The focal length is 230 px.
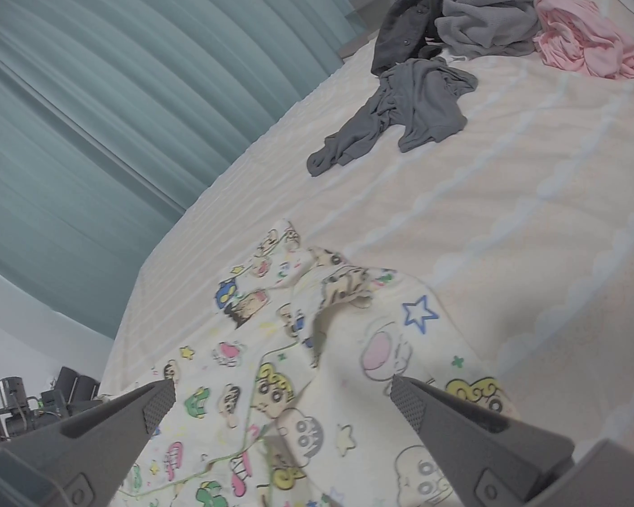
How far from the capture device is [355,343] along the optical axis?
0.575 feet

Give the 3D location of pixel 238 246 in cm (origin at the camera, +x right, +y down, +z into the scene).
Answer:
(-14.7, -1.3, 42.4)

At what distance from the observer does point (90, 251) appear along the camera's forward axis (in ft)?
3.93

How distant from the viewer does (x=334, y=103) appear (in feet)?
1.91

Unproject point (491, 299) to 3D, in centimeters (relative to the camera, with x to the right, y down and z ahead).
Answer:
(12.2, 2.9, 14.3)

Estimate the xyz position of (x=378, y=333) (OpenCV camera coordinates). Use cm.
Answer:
(4.8, 6.0, 17.2)

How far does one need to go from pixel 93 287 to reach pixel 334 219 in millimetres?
2114

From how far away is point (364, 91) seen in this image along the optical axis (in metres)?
0.49

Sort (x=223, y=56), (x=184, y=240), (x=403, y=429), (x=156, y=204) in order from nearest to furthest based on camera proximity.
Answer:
(x=403, y=429)
(x=184, y=240)
(x=223, y=56)
(x=156, y=204)

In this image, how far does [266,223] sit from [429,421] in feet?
1.26

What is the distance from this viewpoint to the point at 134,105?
0.89 meters

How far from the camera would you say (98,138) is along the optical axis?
88.4 centimetres

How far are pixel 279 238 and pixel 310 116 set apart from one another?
498 mm

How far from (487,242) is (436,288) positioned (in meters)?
0.06

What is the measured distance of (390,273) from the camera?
0.20 m

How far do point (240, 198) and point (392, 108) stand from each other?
1.383 feet

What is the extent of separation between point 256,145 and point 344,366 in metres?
0.95

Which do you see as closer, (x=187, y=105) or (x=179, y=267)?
(x=179, y=267)

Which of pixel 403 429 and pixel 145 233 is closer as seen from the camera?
pixel 403 429

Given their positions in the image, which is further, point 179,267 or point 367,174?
point 179,267

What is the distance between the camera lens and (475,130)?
236 mm

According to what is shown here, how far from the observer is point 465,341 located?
5.44 inches

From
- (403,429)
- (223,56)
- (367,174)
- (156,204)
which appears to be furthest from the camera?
(156,204)
